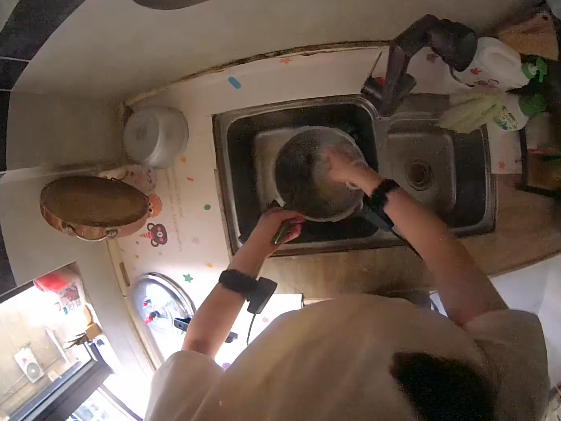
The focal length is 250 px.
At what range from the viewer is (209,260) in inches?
24.35

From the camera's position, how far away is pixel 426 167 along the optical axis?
694 millimetres

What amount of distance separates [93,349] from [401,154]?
1251 millimetres

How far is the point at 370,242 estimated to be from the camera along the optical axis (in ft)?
1.746

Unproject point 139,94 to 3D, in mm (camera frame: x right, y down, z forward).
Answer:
(-377, -315, 526)

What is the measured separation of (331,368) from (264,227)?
0.309 metres

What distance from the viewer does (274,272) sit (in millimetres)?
580

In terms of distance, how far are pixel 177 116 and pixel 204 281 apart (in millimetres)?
439

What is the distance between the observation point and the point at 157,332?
0.709 meters

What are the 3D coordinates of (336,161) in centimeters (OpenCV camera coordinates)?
(11.9, -10.5, 50.5)

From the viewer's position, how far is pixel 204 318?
36.4 centimetres

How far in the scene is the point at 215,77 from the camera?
1.695 feet

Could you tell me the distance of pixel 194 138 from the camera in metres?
0.562

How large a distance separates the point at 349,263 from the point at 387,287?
0.117m

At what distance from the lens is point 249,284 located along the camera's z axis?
0.422 metres

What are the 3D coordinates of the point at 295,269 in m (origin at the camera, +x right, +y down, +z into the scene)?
(0.036, 0.138, 0.565)
